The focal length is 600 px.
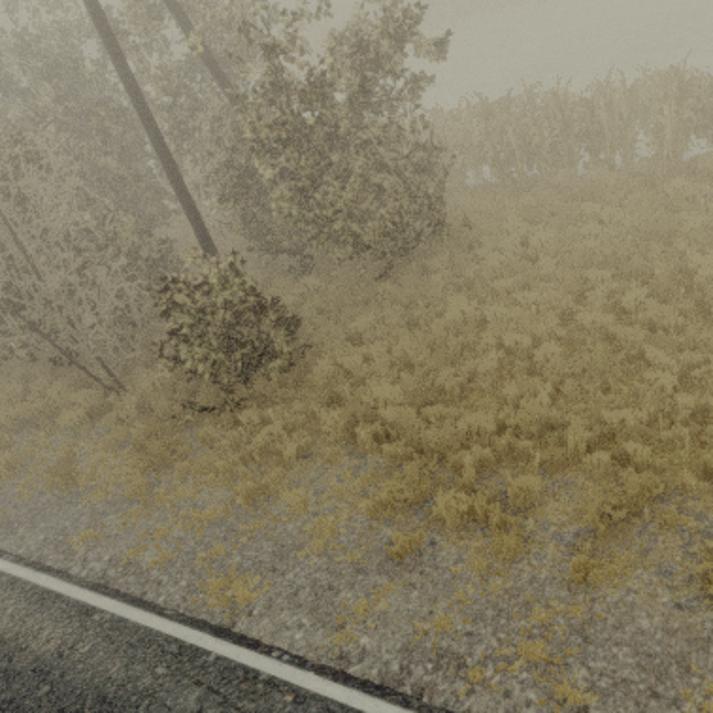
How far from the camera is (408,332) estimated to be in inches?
447

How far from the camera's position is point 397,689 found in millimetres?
5929

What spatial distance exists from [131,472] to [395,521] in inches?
220

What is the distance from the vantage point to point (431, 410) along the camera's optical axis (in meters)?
9.37

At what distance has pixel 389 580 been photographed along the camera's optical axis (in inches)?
284

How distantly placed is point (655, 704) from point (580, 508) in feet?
7.15

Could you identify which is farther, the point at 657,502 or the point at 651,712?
the point at 657,502

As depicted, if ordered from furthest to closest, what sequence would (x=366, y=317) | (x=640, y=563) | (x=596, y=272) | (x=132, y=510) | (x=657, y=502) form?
(x=366, y=317), (x=596, y=272), (x=132, y=510), (x=657, y=502), (x=640, y=563)

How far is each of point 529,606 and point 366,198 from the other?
8519 mm

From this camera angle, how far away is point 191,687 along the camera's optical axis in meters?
6.77

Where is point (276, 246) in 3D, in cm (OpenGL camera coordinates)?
(-181, 256, -1568)

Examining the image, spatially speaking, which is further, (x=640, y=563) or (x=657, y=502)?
(x=657, y=502)

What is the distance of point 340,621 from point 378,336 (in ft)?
21.1

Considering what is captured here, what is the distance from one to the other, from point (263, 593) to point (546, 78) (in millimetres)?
24792

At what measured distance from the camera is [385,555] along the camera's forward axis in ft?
24.8

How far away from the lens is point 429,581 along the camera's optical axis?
6.96 meters

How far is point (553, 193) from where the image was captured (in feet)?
48.6

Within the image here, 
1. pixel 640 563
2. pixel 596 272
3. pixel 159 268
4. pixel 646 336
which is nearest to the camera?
pixel 640 563

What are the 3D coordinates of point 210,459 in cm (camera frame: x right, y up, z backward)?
(-231, -173, -1012)

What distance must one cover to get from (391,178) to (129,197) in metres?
10.3

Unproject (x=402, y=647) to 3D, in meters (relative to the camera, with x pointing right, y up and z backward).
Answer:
(0.52, -3.26, -6.35)

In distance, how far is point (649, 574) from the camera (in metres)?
5.93

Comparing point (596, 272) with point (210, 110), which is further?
point (210, 110)
